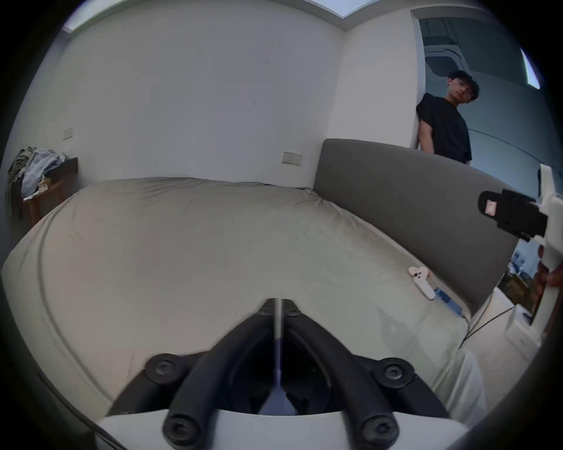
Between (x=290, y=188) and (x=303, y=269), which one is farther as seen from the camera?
(x=290, y=188)

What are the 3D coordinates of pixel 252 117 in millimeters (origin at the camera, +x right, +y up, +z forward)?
(-224, 832, 1087)

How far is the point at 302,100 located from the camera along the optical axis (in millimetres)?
1131

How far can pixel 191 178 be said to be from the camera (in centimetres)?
113.3

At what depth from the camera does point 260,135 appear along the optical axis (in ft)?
3.861

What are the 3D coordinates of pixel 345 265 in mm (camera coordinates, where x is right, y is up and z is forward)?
(209, -131, 516)

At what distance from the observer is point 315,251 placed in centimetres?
56.5

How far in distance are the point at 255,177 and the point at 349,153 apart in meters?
0.752

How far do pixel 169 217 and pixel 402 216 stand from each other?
1053 millimetres

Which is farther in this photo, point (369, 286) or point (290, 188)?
point (290, 188)

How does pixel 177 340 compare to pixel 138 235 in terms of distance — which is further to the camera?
pixel 138 235

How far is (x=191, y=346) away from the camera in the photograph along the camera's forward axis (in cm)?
20.2

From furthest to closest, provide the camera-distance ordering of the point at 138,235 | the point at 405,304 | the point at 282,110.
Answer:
the point at 282,110 → the point at 138,235 → the point at 405,304

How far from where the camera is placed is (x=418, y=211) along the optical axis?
0.612 metres

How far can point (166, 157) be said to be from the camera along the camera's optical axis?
99.6cm

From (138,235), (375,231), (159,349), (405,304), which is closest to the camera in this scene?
(159,349)

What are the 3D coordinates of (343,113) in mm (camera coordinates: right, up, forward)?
(515, 937, 1121)

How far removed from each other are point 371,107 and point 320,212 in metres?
0.848

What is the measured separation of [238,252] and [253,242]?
0.248 feet

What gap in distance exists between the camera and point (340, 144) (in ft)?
3.641

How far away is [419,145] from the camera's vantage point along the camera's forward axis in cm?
67.6

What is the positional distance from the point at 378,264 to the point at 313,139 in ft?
3.914

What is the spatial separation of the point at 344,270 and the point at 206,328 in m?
0.417
